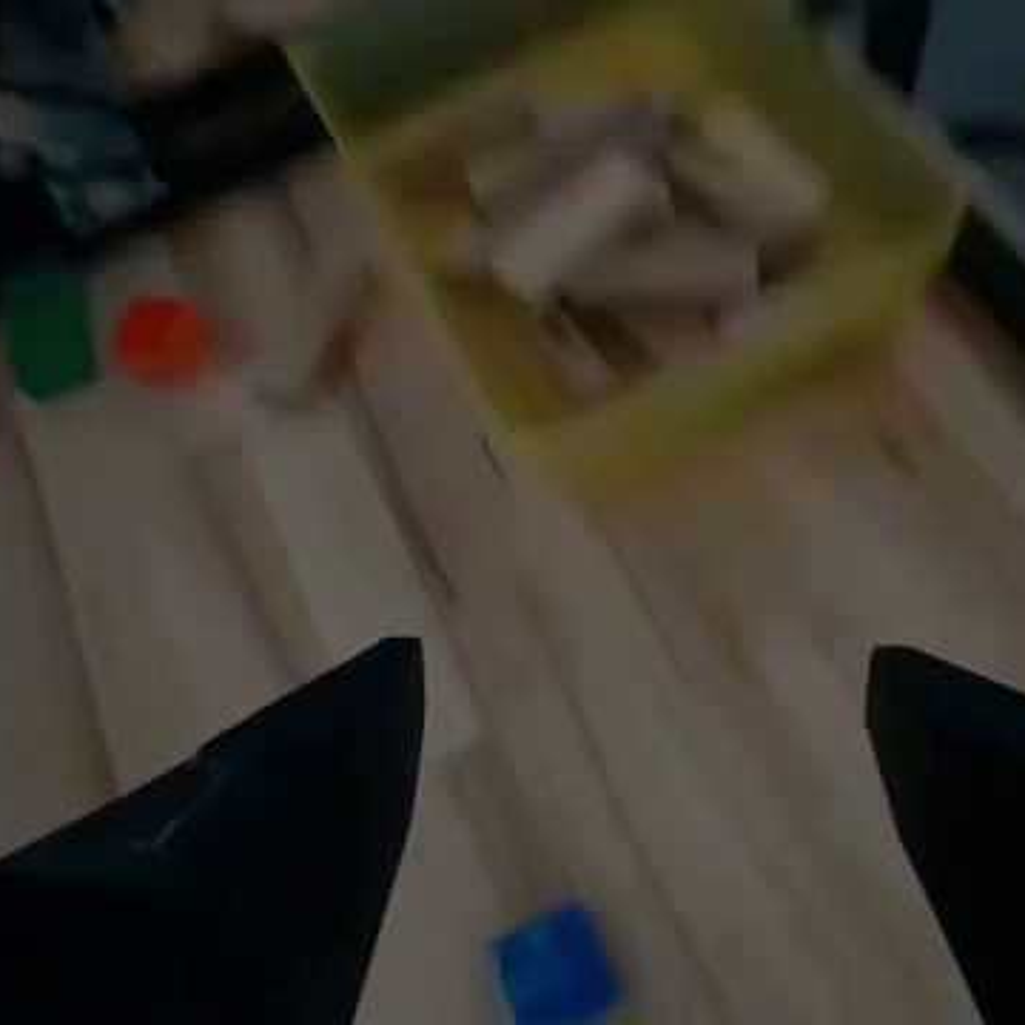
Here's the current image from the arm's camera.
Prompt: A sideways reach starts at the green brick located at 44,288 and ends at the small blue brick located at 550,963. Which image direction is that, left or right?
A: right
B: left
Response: A

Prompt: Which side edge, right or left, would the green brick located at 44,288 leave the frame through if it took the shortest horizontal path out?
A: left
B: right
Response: A

